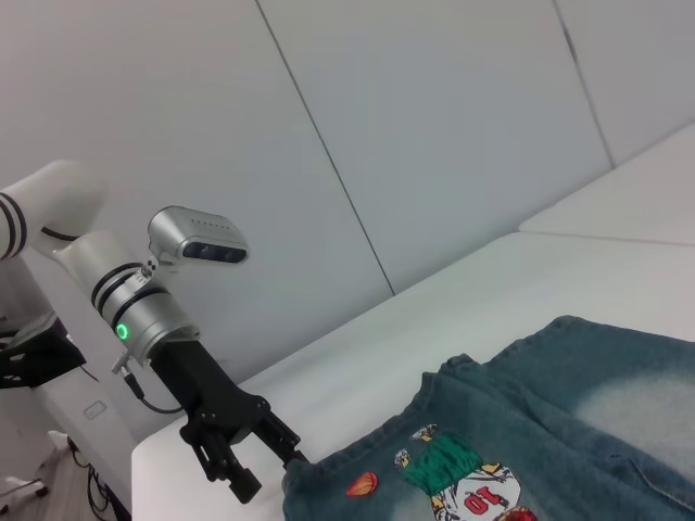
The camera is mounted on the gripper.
Operator: Which of the surface at (407, 234) and the surface at (405, 470) is the camera farther from?
Robot: Checking the surface at (407, 234) against the surface at (405, 470), the farther from the camera turns out to be the surface at (407, 234).
Operator: Which of the surface at (156, 351) and the surface at (141, 251) is the camera farther from?
Robot: Checking the surface at (156, 351) against the surface at (141, 251), the farther from the camera turns out to be the surface at (141, 251).
Operator: Which of the surface at (212, 76) and the surface at (407, 263) is the camera farther from?
Robot: Checking the surface at (212, 76) against the surface at (407, 263), the farther from the camera turns out to be the surface at (407, 263).
Operator: Checking: how far is the surface at (329, 92) from my camera right now?
Robot: The scene depth at the surface at (329, 92) is 84.5cm.
Operator: How far apart, point to point, are the surface at (329, 92) and the surface at (141, 251)?
Robot: A string stretched from the surface at (329, 92) to the surface at (141, 251) would measure 30.9cm.
Operator: Find the distance between the surface at (407, 234) and the surface at (212, 76).
Robot: As the crow flies, the surface at (407, 234) to the surface at (212, 76) is 32.9cm.
